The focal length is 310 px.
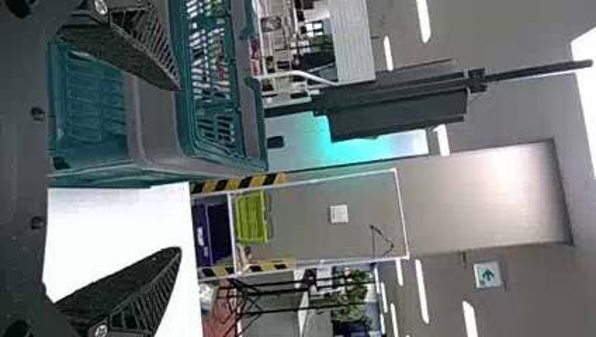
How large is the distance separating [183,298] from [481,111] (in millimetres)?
3180

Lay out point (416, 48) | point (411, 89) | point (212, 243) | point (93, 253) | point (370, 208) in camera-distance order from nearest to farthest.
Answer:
point (93, 253) < point (411, 89) < point (212, 243) < point (370, 208) < point (416, 48)

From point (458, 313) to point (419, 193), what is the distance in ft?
7.681

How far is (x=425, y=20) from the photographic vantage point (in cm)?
408.1

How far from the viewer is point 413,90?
4.887 ft

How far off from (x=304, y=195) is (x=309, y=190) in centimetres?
6.0

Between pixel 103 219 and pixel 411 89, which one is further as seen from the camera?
pixel 411 89

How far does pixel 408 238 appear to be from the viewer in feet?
7.162

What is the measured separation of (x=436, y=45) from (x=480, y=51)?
3.366 ft

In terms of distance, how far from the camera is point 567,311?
2.115m

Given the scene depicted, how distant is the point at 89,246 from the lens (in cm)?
45.1

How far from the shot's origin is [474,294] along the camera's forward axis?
3.275 m

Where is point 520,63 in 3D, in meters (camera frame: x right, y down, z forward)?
(1.670, -0.792, 2.313)

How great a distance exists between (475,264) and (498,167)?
134.5 centimetres

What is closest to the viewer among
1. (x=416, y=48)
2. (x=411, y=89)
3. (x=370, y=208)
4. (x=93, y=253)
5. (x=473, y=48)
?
(x=93, y=253)

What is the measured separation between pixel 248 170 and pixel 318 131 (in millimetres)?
1926

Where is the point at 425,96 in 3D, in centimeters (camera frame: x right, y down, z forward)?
(61.3, -35.5, 152.0)

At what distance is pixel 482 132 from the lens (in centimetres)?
297.0

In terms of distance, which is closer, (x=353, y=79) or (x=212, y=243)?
(x=353, y=79)

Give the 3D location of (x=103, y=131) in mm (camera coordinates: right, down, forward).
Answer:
(-188, -34, 286)

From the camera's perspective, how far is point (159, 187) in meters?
0.650

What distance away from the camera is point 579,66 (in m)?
1.411
